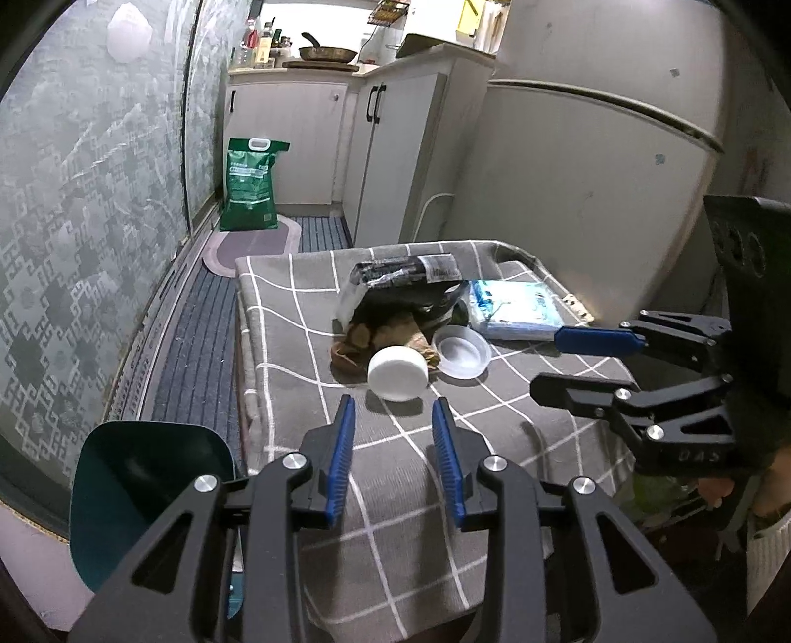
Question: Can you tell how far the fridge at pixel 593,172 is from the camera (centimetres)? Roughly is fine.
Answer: 23 cm

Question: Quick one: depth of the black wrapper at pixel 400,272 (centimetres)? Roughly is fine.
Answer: 16 cm

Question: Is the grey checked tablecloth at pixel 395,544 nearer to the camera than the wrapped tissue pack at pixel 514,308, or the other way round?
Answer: the grey checked tablecloth

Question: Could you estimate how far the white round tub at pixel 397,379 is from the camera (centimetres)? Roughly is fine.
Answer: 15 cm

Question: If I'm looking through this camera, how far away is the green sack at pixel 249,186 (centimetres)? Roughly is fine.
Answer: 109 cm

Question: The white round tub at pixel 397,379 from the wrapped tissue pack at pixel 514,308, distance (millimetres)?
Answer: 122 mm

